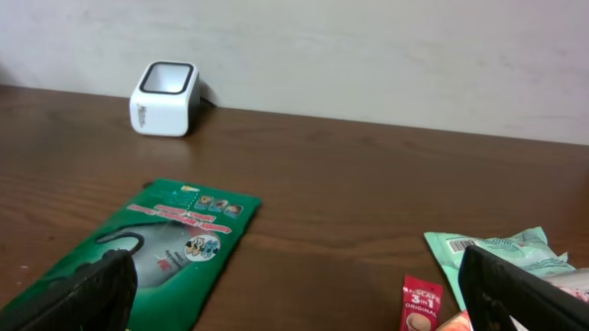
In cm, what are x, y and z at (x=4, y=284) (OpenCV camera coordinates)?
(-24.2, 9.9, 26.6)

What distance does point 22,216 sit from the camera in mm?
332

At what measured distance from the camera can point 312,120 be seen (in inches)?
24.01

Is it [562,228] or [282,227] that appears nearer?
[282,227]

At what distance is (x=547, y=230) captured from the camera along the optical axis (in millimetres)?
389

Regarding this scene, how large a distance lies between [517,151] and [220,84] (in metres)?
0.550

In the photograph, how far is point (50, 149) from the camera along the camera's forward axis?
44.4 cm

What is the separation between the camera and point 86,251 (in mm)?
286

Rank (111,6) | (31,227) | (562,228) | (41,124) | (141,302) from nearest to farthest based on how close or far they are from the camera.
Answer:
(141,302), (31,227), (562,228), (41,124), (111,6)

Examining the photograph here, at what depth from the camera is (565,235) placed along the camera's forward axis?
1.255 ft

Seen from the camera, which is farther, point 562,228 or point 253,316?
point 562,228

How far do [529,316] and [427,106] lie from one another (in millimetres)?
577

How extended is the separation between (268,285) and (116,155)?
0.302 metres

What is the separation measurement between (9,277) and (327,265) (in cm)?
27.8

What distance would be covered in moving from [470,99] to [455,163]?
0.491ft

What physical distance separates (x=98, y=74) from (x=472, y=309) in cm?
70.7

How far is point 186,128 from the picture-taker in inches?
19.65

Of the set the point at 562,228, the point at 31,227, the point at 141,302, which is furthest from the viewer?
the point at 562,228

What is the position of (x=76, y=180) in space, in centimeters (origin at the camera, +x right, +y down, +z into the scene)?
(-26.8, 1.8, 39.1)

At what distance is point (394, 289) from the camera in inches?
11.66

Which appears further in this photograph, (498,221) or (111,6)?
(111,6)

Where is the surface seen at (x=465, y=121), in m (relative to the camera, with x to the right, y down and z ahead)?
(0.322, -0.084, 0.602)

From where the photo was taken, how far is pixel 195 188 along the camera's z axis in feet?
1.234
